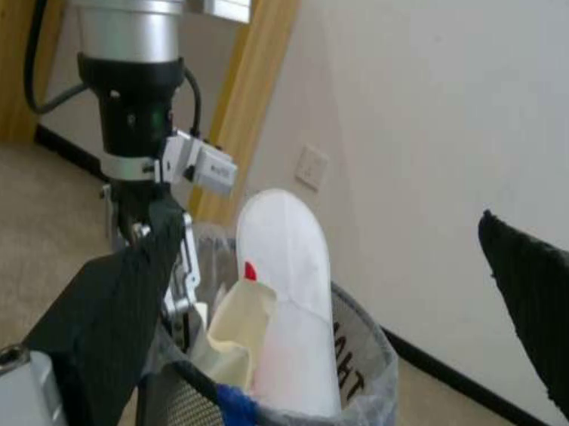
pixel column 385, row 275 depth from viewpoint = 48.8 inches
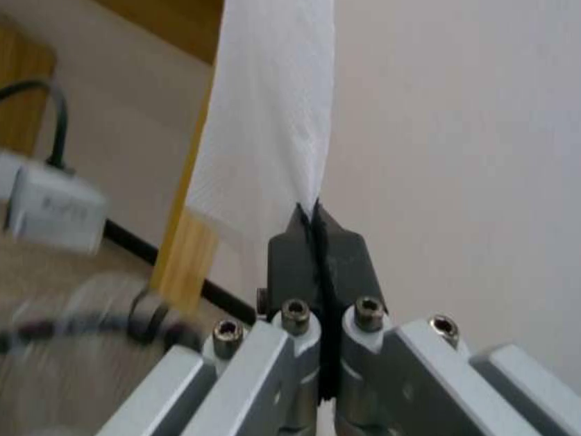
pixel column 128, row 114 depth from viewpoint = 45.4 inches
